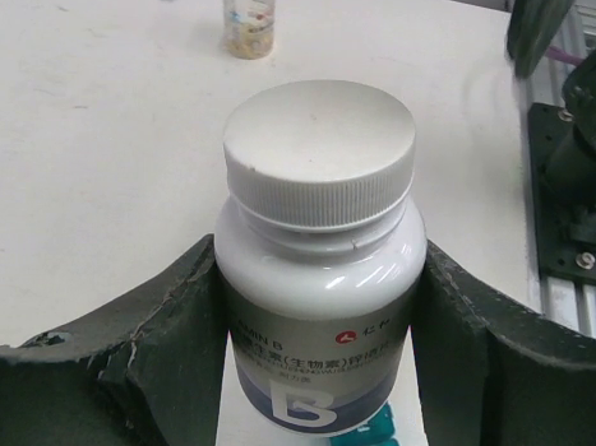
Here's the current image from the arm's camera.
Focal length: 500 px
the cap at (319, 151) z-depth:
9.3 cm
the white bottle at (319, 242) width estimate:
4.7 cm
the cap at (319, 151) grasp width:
3.5 cm
